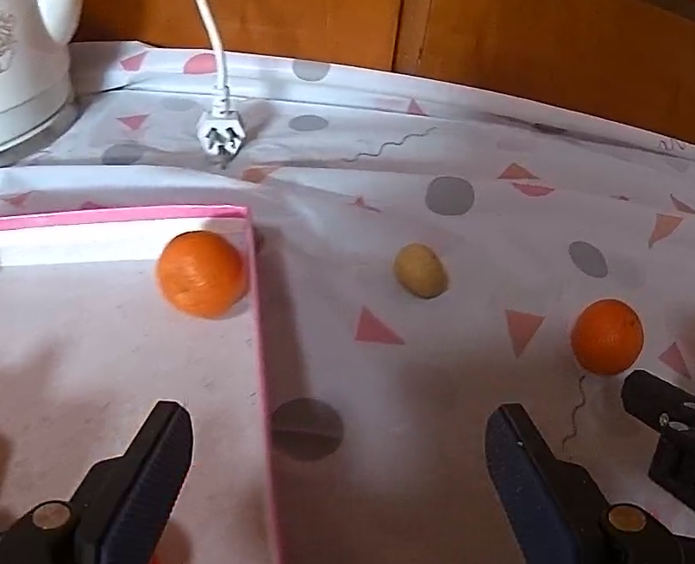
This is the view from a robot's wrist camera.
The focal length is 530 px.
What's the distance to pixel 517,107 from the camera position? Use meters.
0.434 meters
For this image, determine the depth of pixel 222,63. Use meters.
0.320 meters
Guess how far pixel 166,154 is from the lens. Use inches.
13.6 inches
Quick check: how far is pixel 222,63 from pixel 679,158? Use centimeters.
42.6 centimeters
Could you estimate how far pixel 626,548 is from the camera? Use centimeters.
6.7 centimeters
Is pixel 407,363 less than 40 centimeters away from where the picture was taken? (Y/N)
Y
